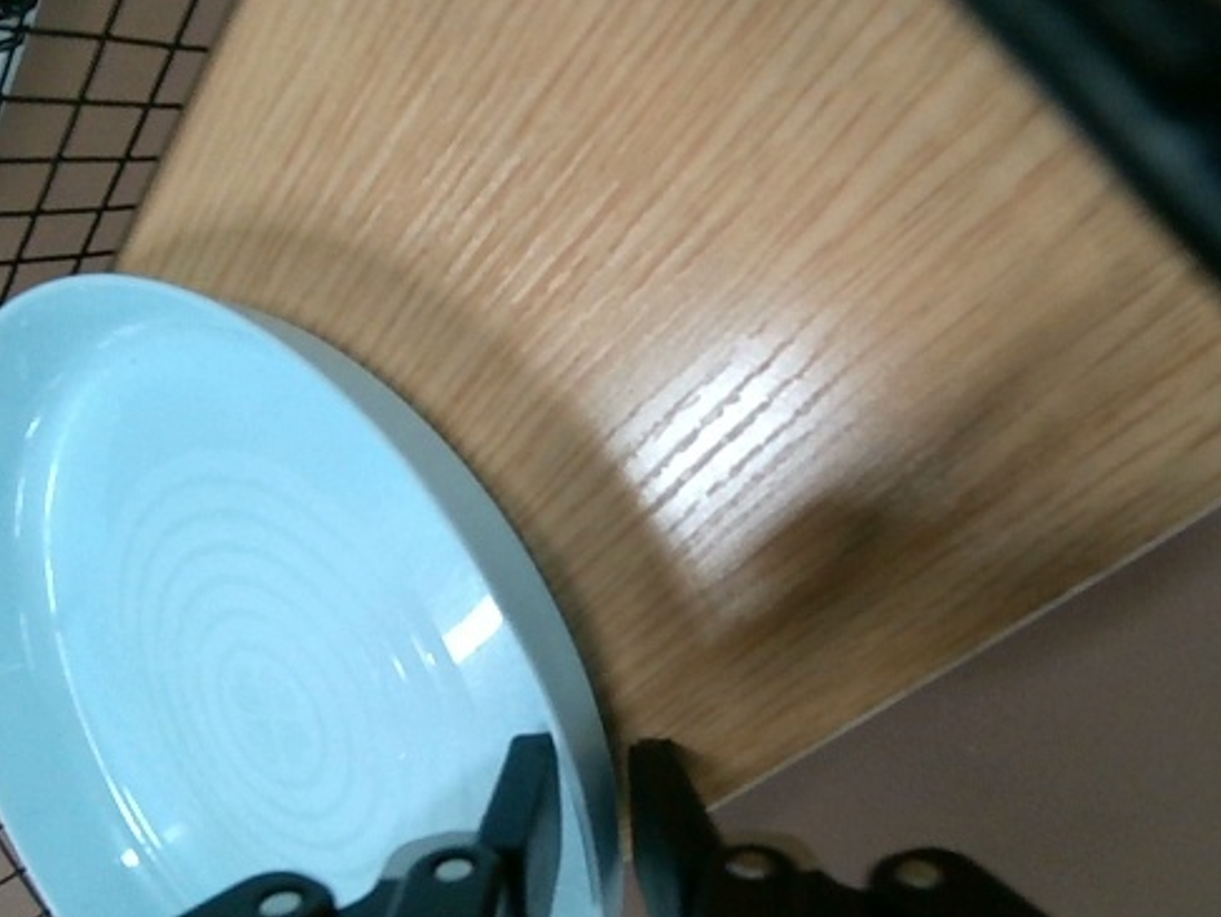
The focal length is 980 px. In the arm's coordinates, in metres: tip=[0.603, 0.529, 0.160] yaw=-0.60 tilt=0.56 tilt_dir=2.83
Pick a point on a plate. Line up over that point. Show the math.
Plate: at (252, 639)
Going straight down, the gripper lands at: (605, 789)
Error right in the image ≈ -0.082 m
Error up in the image ≈ 0.010 m
Image right, in the arm's axes = (cos(yaw), sin(yaw)) = (cos(-0.60), sin(-0.60)) = (0.825, -0.565)
Image up, in the arm's axes = (-sin(yaw), cos(yaw)) = (0.565, 0.825)
Move = error right × image right + error up × image up = -0.082 × (0.825, -0.565) + 0.010 × (0.565, 0.825) = (-0.062, 0.055) m
Target = tip + move = (0.603, 0.529) + (-0.062, 0.055) = (0.541, 0.584) m
Distance to move = √((-0.062)² + 0.055²) = 0.083 m
Lined up before the move (within 0.02 m)? 0.083 ≥ 0.02, so no
